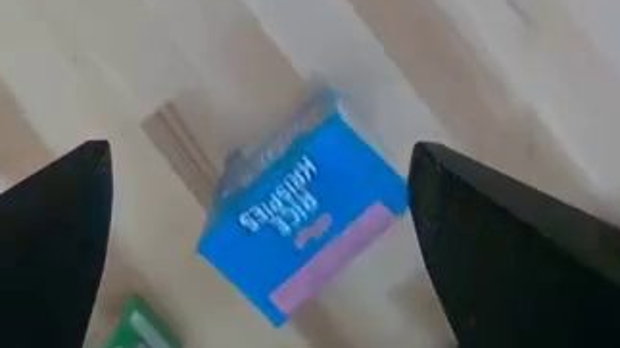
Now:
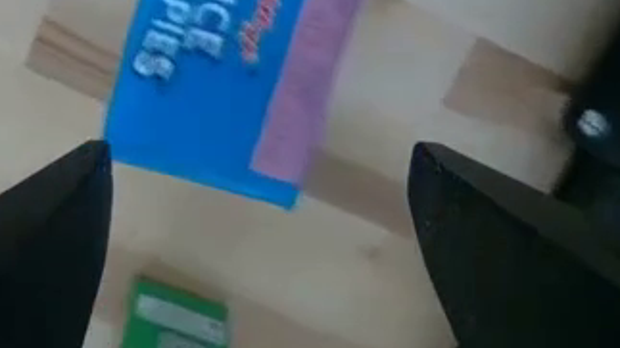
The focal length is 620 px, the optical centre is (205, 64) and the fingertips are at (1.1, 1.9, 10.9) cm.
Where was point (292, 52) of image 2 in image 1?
[320, 254]
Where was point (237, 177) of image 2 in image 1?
[259, 297]
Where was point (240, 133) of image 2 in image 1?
[274, 277]
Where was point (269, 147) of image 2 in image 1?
[284, 291]
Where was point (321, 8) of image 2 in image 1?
[344, 243]
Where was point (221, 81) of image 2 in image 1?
[284, 251]
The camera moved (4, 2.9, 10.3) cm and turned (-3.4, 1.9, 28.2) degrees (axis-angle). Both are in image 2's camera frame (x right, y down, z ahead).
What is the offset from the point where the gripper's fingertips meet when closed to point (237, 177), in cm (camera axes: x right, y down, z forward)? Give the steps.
Same point in image 1: (259, 297)
Lens distortion: small
With the camera's turn undone = (259, 297) rotated by (3.4, -1.9, -28.2) degrees = (331, 210)
Shift in x = 331 - 237 = 94 px
Pixels from centre = 331 - 205 = 126 px
Depth = (focal length × move right - pixels from centre × move ahead) / shift = (620 × 4 - 126 × 10.3) / 94 = (2480 - 1297.8) / 94 = 1182.2 / 94 = 12.6 cm
Right of the camera = (x - centre x) × depth / focal length = (237 - 205) × 12.6 / 620 = 0.7 cm
Down from the camera = (y - centre y) × depth / focal length = (177 - 64) × 12.6 / 620 = 2.3 cm
From the fingertips = (right, down, depth) - fingertips = (0.7, 2.3, 12.6) - (1.1, 1.9, 10.9) = (-0.4, 0.4, 1.7) cm
Would the fingertips close on that exact spot? maybe
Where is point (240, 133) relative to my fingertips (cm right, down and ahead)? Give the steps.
Same point in image 1: (274, 277)
Lens distortion: small
With the camera's turn undone = (274, 277) rotated by (3.4, -1.9, -28.2) degrees = (335, 186)
Shift in x = 335 - 240 = 95 px
Pixels from centre = 335 - 205 = 130 px
Depth = (focal length × move right - pixels from centre × move ahead) / shift = (620 × 4 - 130 × 10.3) / 95 = (2480 - 1339) / 95 = 1141 / 95 = 12.0 cm
Right of the camera = (x - centre x) × depth / focal length = (240 - 205) × 12.0 / 620 = 0.7 cm
Down from the camera = (y - centre y) × depth / focal length = (133 - 64) × 12.0 / 620 = 1.3 cm
From the fingertips = (right, down, depth) - fingertips = (0.7, 1.3, 12.0) - (1.1, 1.9, 10.9) = (-0.4, -0.6, 1.1) cm
Would the fingertips close on that exact spot? maybe
